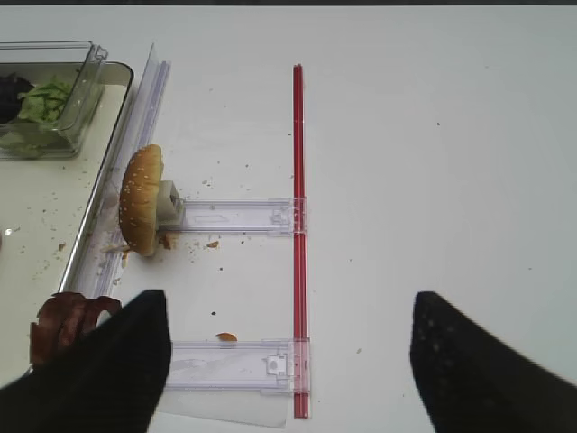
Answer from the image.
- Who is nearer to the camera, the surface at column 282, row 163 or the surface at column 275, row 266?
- the surface at column 275, row 266
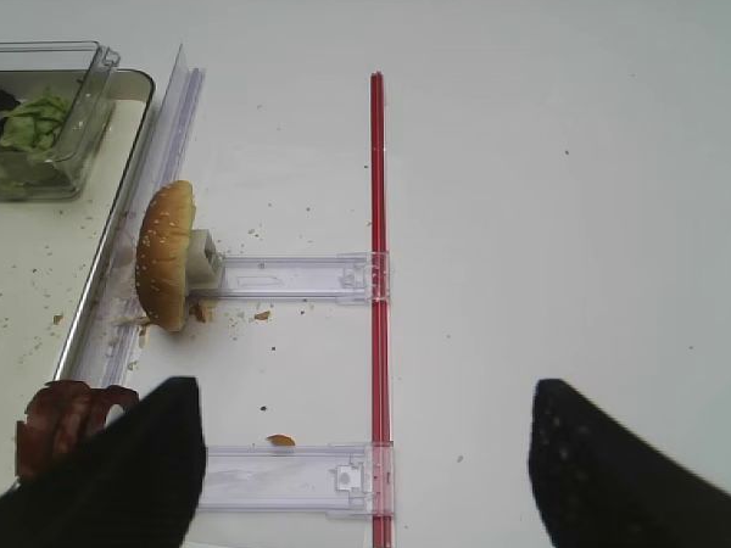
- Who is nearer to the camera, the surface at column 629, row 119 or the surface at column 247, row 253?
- the surface at column 247, row 253
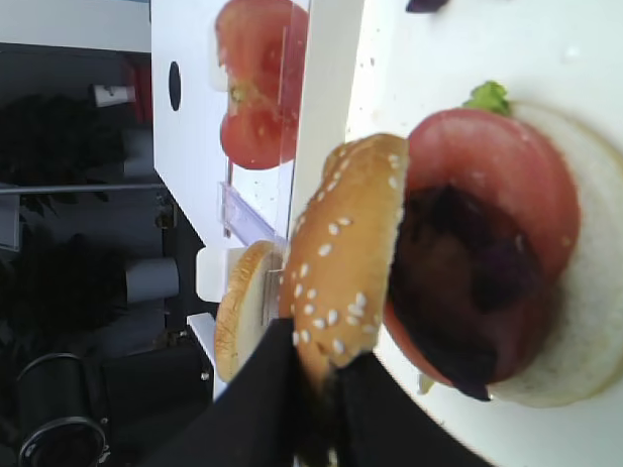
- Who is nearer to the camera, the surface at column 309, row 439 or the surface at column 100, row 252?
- the surface at column 309, row 439
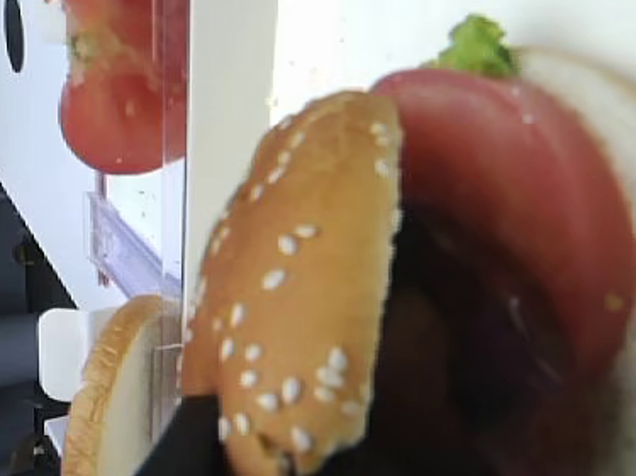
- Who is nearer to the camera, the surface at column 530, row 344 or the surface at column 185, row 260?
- the surface at column 530, row 344
